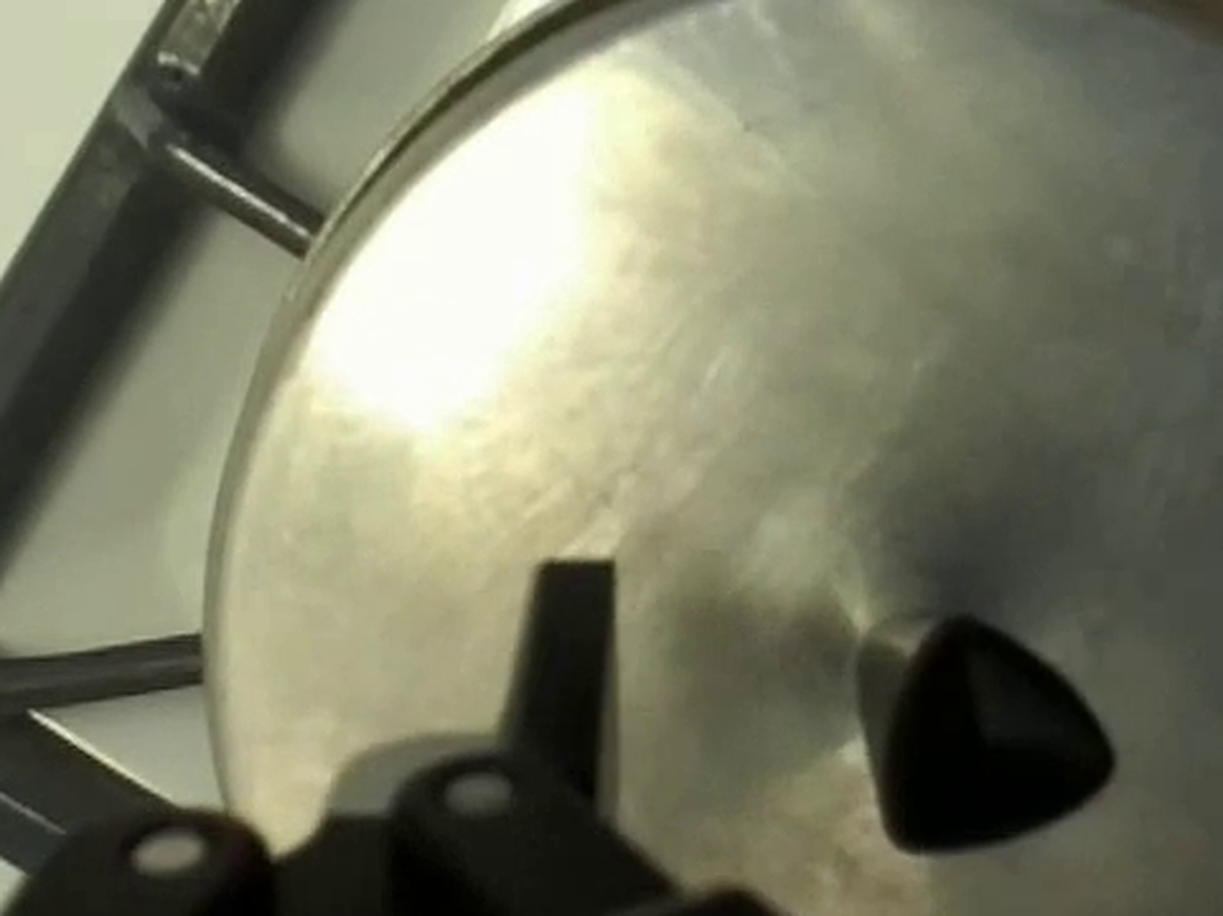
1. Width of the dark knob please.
0.8 inches.
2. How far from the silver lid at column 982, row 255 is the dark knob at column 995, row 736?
2.1 inches.
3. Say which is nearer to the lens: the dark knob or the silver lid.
The dark knob.
